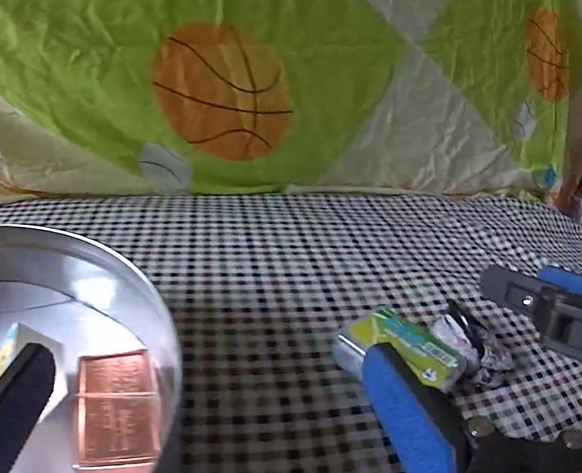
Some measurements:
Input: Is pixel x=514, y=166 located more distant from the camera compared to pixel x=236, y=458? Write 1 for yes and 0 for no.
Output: 1
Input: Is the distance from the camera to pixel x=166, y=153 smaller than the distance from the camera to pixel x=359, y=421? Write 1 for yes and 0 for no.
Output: 0
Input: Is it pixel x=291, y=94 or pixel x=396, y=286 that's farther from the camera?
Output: The farther one is pixel x=291, y=94.
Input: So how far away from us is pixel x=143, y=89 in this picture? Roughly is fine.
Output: Approximately 359 mm.
